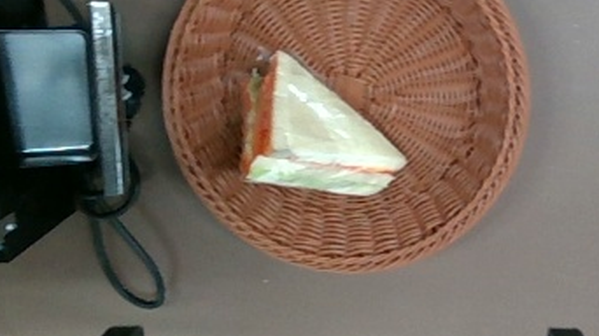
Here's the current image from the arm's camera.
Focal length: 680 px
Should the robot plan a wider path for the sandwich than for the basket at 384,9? No.
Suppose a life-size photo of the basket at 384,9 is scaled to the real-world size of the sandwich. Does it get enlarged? No.
